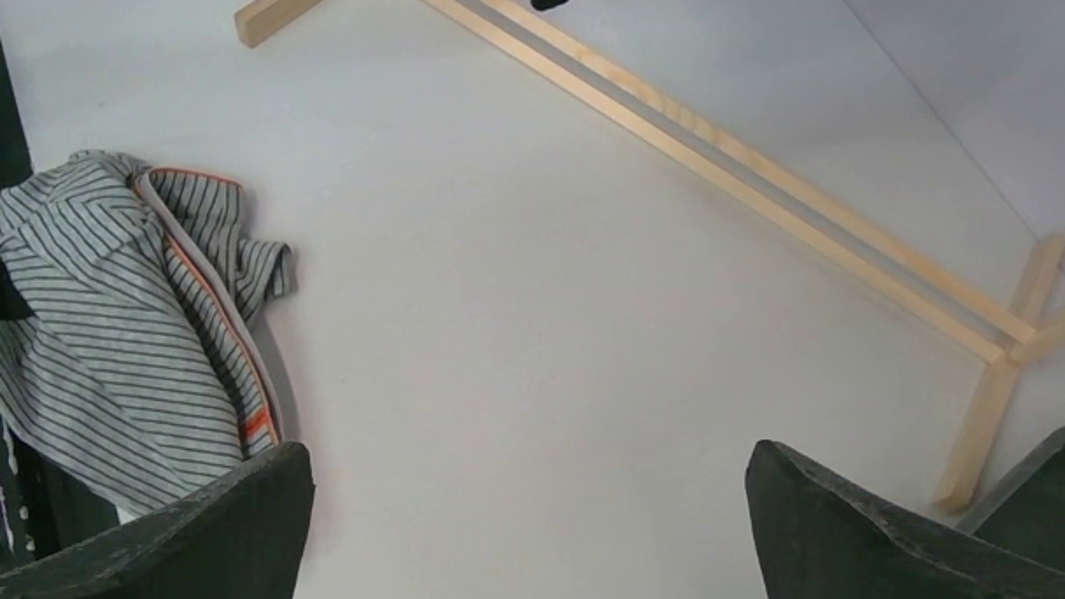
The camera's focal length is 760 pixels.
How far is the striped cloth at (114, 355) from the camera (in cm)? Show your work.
True span ≈ 19.9 cm
Endpoints: (105, 498), (128, 157)
Span in the image = √((128 - 105)² + (498 - 157)²) = 342 px
Depth = focal length · true span / span in the image = 760 · 19.9 / 342 = 44.2 cm
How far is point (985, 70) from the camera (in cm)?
62.2
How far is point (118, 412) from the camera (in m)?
0.419
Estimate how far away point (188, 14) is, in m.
0.564
